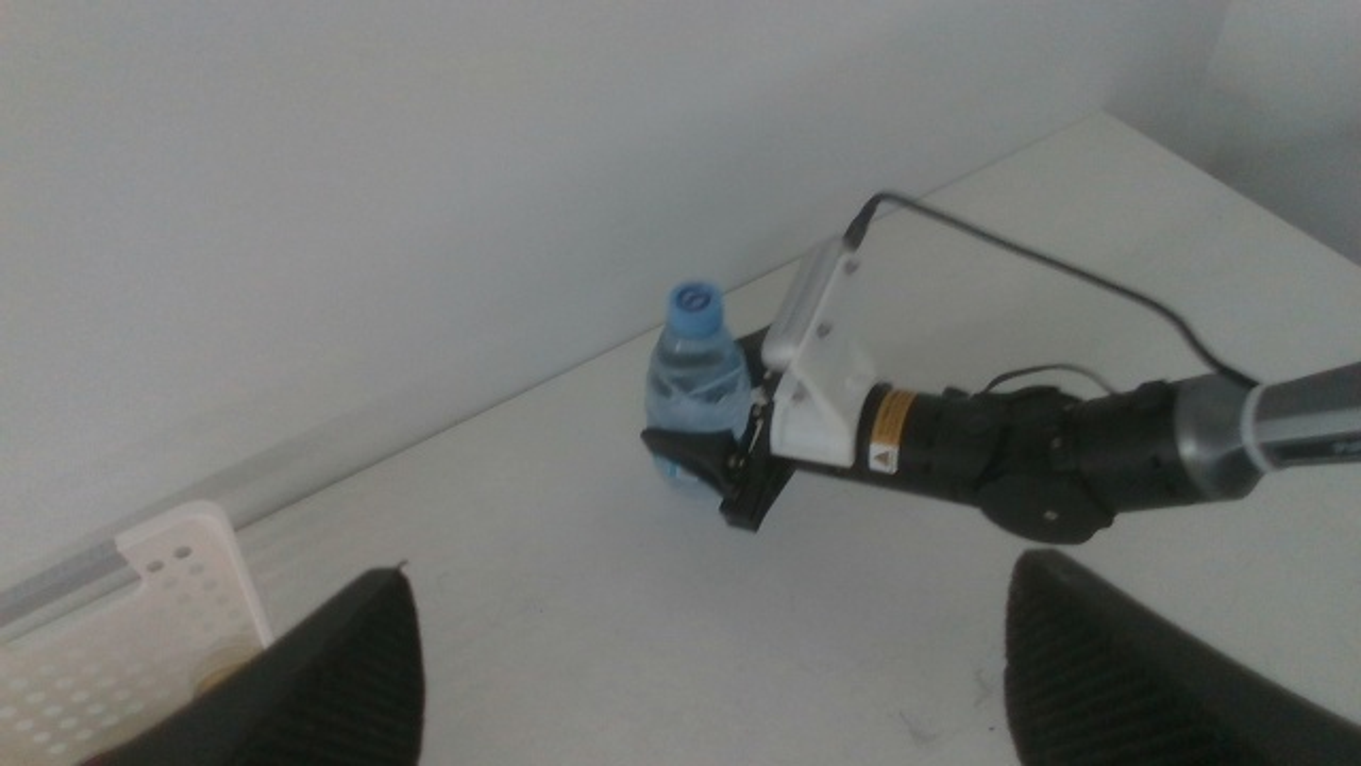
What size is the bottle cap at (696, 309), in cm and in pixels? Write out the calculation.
Physical span: about 3.0 cm
Endpoints: (668, 309), (721, 309)
Apparent span = 721 - 668 = 53 px
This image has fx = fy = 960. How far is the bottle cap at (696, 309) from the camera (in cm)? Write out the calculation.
Distance from the camera = focal length * physical span / apparent span = 960 * 3.0 / 53 = 54.3 cm
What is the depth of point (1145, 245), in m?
0.777
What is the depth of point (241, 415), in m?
0.623
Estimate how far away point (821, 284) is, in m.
0.511
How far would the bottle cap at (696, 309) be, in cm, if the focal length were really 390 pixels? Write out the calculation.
Distance from the camera = focal length * physical span / apparent span = 390 * 3.0 / 53 = 22.1 cm
